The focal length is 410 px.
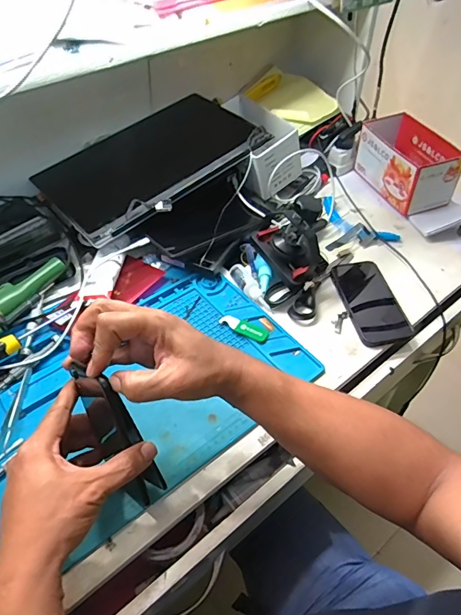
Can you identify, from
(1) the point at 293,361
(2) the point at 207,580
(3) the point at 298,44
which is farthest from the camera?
(3) the point at 298,44

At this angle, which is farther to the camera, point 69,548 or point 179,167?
point 179,167

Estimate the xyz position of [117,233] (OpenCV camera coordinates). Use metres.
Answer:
(-0.167, -0.109, 0.627)

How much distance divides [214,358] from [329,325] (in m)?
0.27

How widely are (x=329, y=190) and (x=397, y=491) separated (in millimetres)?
558

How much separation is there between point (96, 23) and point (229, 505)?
0.66 m

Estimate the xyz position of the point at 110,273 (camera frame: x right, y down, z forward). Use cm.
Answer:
(-17.1, -4.7, 60.4)

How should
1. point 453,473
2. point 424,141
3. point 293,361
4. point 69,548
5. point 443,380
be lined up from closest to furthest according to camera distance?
point 69,548 → point 453,473 → point 293,361 → point 424,141 → point 443,380

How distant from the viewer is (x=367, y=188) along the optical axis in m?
0.80

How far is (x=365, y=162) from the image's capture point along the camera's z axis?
79.7cm

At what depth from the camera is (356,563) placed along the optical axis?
0.55m

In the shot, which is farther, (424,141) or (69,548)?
(424,141)

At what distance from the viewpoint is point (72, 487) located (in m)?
0.34

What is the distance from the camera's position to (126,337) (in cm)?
34.7

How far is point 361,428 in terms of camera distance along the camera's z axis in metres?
0.37

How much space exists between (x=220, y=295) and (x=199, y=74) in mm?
492

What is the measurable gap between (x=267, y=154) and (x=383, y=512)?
57.0 cm

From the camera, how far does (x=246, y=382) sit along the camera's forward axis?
375 mm

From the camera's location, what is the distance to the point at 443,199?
727 millimetres

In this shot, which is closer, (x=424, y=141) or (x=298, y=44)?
(x=424, y=141)

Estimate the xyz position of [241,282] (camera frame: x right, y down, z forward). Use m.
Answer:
(0.018, -0.035, 0.621)

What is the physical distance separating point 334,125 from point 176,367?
668 millimetres

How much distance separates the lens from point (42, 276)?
1.995ft
